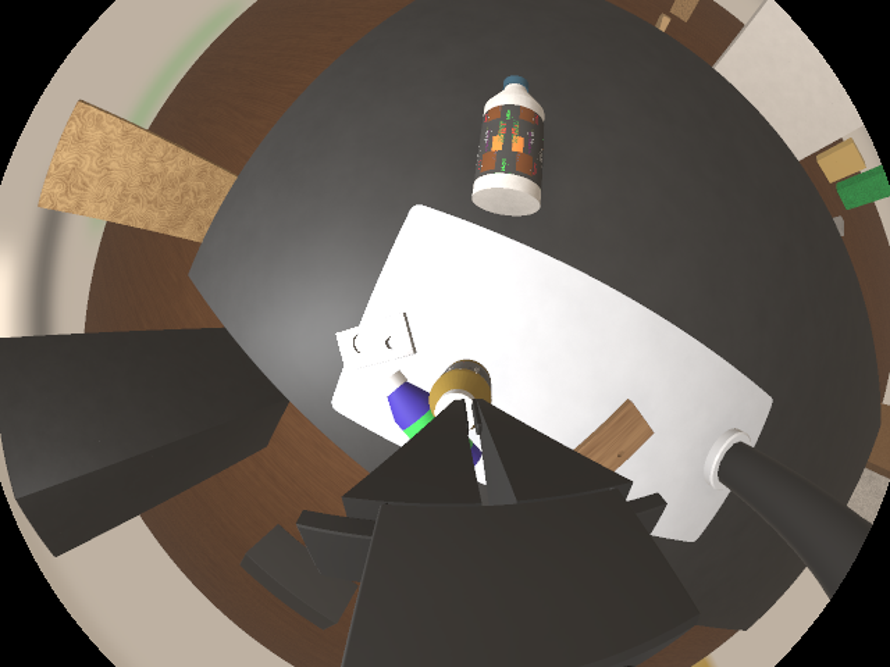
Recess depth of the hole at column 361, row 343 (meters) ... 0.007 metres
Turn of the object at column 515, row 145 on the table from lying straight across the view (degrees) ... 81 degrees
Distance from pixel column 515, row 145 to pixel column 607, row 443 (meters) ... 0.318 metres
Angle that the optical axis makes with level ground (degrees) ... 81 degrees
